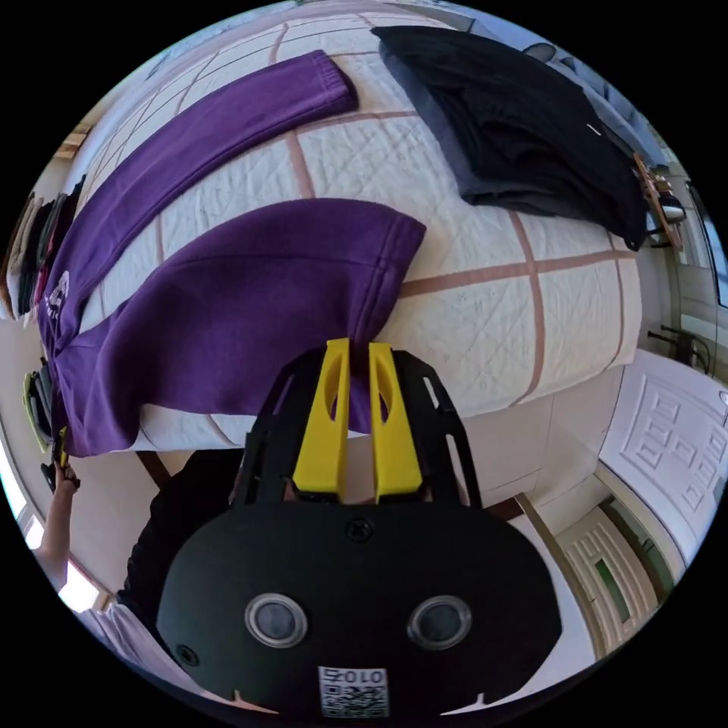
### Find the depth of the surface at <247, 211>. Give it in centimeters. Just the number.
15

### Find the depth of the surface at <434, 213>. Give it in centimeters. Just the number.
14

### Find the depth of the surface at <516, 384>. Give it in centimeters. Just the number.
18

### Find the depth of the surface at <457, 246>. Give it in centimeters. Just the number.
15

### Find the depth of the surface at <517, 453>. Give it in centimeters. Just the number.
102

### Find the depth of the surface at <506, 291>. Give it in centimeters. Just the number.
16

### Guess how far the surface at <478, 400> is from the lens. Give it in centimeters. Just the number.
19

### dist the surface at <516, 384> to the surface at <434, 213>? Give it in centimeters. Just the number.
18

